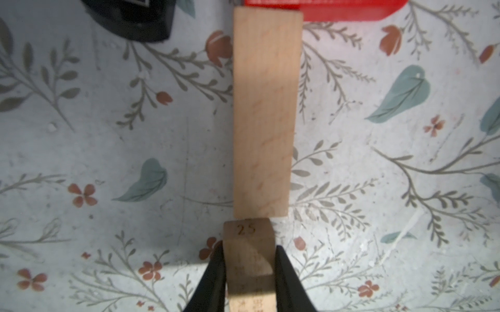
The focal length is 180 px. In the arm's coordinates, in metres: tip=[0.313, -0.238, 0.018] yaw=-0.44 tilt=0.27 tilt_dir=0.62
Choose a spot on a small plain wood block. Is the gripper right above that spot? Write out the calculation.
Small plain wood block: at (247, 251)
Going straight down, the gripper lands at: (249, 254)
Gap right in the image ≈ -0.003 m
Gap up in the image ≈ 0.015 m
Image right, in the arm's axes = (cos(yaw), sin(yaw)) = (cos(-0.44), sin(-0.44)) = (0.905, -0.426)
Image up, in the arm's axes = (-sin(yaw), cos(yaw)) = (0.426, 0.905)
Move = gap right × image right + gap up × image up = -0.003 × (0.905, -0.426) + 0.015 × (0.426, 0.905) = (0.004, 0.015) m
Goal = tip + move = (0.313, -0.238) + (0.004, 0.015) = (0.317, -0.223) m
Length of the move = √(0.004² + 0.015²) = 0.016 m
Lined up (within 0.02 m)? 0.016 < 0.02, so yes
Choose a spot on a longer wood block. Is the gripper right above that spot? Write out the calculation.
Longer wood block: at (263, 116)
Going straight down, the gripper lands at: (249, 254)
Gap right in the image ≈ 0.004 m
Gap up in the image ≈ 0.069 m
Image right, in the arm's axes = (cos(yaw), sin(yaw)) = (cos(-0.44), sin(-0.44)) = (0.905, -0.426)
Image up, in the arm's axes = (-sin(yaw), cos(yaw)) = (0.426, 0.905)
Move = gap right × image right + gap up × image up = 0.004 × (0.905, -0.426) + 0.069 × (0.426, 0.905) = (0.033, 0.061) m
Goal = tip + move = (0.313, -0.238) + (0.033, 0.061) = (0.346, -0.177) m
Length of the move = √(0.033² + 0.061²) = 0.069 m
Lined up (within 0.02 m)? 0.069 ≥ 0.02, so no
